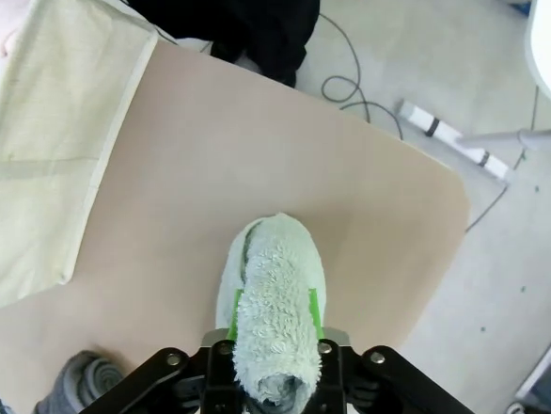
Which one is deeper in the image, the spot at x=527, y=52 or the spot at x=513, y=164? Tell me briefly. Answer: My answer is the spot at x=513, y=164.
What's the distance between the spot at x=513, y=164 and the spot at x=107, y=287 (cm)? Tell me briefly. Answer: I get 135.2 cm.
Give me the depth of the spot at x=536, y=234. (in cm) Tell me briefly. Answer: The spot at x=536, y=234 sits about 109.7 cm away.
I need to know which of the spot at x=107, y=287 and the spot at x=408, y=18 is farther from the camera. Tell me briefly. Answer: Looks like the spot at x=408, y=18.
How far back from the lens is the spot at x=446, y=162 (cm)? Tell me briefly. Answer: The depth is 111.2 cm.
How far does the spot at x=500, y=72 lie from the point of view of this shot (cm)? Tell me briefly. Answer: 104.2 cm, roughly.
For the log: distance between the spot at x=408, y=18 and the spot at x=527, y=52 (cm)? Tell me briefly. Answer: Around 100.1 cm, point to point.
